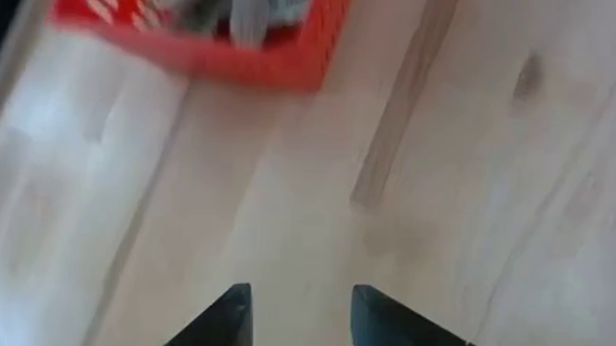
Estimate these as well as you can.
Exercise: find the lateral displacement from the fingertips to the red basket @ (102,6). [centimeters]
Left: 8 centimeters.
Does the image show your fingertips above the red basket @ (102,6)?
No.
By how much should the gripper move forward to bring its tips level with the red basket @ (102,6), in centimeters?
12 centimeters.
